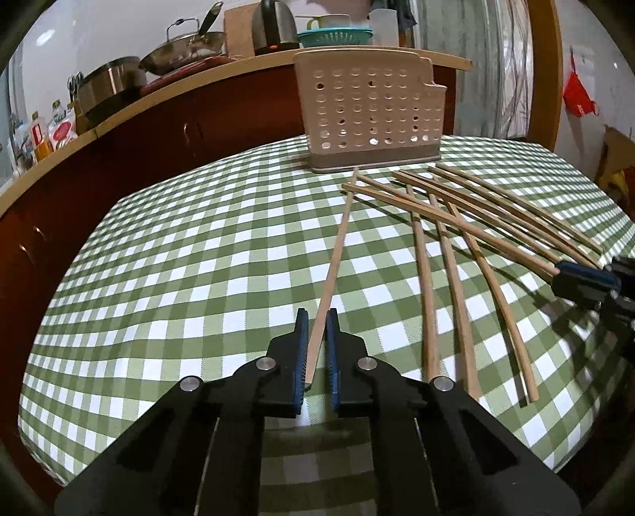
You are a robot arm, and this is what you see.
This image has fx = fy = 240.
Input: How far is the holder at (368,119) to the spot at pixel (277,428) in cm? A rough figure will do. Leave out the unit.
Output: 28
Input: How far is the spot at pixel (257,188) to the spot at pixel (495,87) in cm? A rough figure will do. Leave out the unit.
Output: 176
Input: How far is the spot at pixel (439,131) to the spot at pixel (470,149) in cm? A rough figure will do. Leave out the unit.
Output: 11
